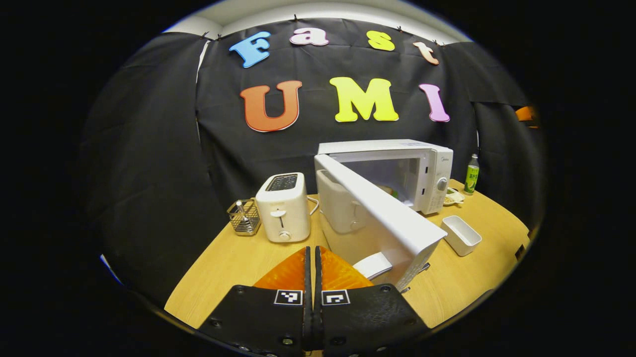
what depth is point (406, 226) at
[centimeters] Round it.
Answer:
The estimated depth of point (406, 226) from the camera is 10 centimeters.
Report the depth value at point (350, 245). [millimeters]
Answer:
The range from the camera to point (350, 245) is 191 millimeters.
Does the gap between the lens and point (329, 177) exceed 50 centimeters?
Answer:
No
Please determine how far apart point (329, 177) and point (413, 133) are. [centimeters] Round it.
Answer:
From point (329, 177) to point (413, 133) it is 74 centimeters.
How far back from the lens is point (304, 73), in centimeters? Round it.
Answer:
From the viewpoint of this photo, point (304, 73) is 61 centimeters away.
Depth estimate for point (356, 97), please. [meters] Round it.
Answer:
The distance between the lens and point (356, 97) is 0.66 meters.
